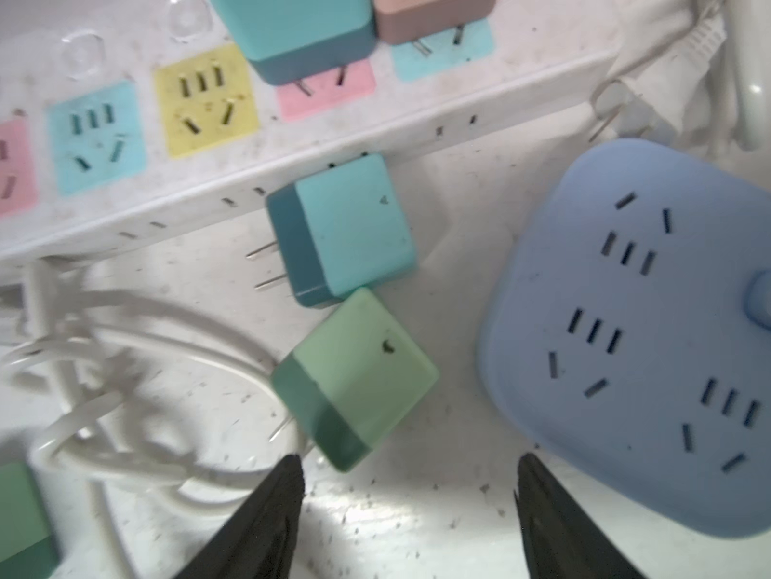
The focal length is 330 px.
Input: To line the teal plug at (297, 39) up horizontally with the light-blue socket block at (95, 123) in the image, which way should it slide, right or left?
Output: left
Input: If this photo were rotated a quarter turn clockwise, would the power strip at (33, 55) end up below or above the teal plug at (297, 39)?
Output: above
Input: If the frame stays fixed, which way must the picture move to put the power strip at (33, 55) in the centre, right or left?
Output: right
